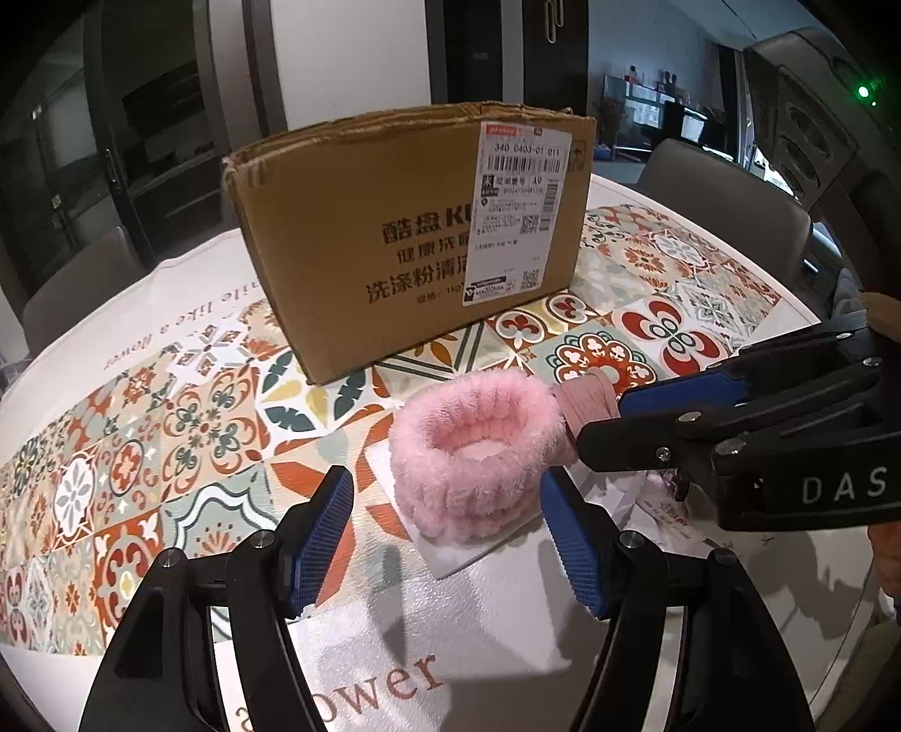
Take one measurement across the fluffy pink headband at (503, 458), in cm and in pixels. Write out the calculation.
Actual size: about 6.7 cm
Opposite edges: (486, 371), (516, 520)
Size in the image = sqrt((516 - 486)^2 + (520 - 371)^2) = 152 px
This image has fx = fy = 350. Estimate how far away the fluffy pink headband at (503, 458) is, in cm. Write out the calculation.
Distance from the camera = focal length * actual size / size in the image = 350 * 6.7 / 152 = 15.4 cm
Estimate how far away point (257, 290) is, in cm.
31.9
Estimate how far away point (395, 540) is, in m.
0.157
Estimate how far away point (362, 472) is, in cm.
18.3
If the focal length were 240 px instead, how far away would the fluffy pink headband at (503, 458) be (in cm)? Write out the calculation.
Distance from the camera = focal length * actual size / size in the image = 240 * 6.7 / 152 = 10.6 cm
